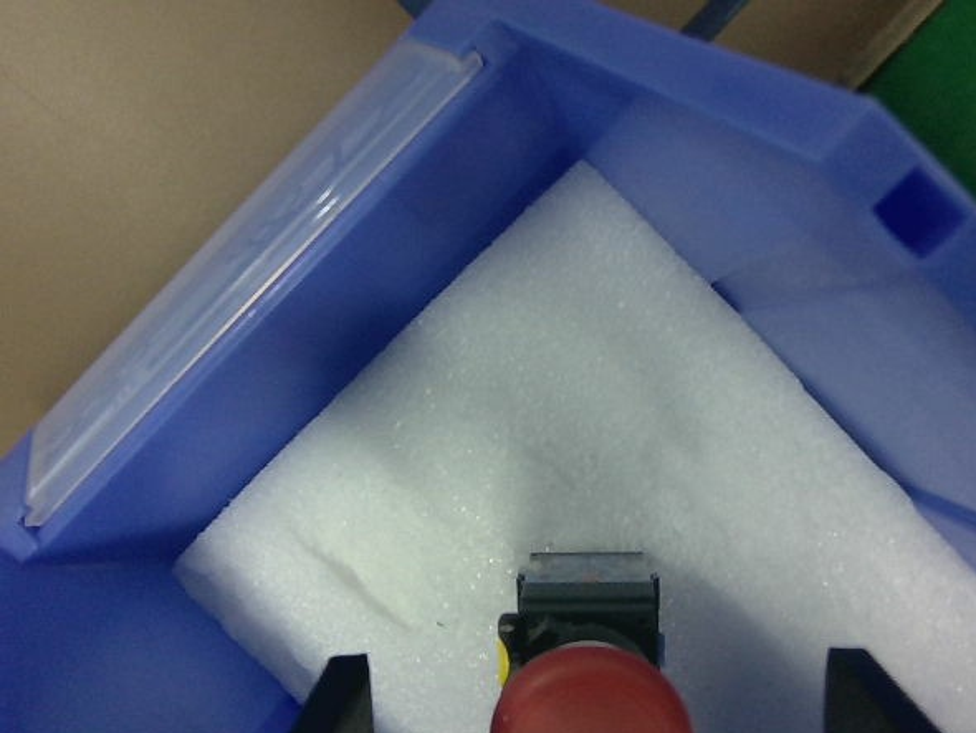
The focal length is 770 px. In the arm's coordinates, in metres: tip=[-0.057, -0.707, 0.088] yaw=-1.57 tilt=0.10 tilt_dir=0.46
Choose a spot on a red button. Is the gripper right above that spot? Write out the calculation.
Red button: at (589, 720)
Going straight down, the gripper lands at: (593, 675)
Gap right in the picture ≈ -0.001 m
Gap up in the picture ≈ -0.001 m
Picture right, in the arm's axes = (cos(yaw), sin(yaw)) = (cos(-1.57), sin(-1.57)) = (0.001, -1.000)
Picture up, in the arm's axes = (-sin(yaw), cos(yaw)) = (1.000, 0.001)
Move = gap right * picture right + gap up * picture up = -0.001 * (0.001, -1.000) + (-0.001) * (1.000, 0.001) = (-0.001, 0.001) m
New position = tip + move = (-0.057, -0.707) + (-0.001, 0.001) = (-0.058, -0.706) m
Distance to move = sqrt((-0.001)^2 + 0.001^2) = 0.001 m
Lined up (within 0.02 m)? 0.001 < 0.02, so yes
